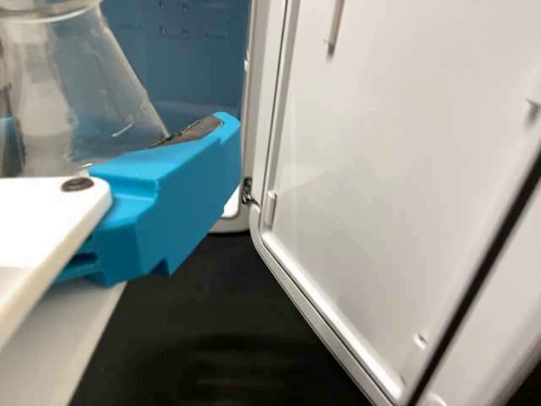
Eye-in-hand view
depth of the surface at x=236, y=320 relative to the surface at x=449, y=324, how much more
The surface at x=236, y=320 is 5.1 inches farther back.
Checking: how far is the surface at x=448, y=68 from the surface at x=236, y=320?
Roughly 9.9 inches in a straight line.
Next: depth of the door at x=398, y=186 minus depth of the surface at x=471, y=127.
The door at x=398, y=186 is farther by 1.7 inches.
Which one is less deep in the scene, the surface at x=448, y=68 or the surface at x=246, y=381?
Going with the surface at x=448, y=68.
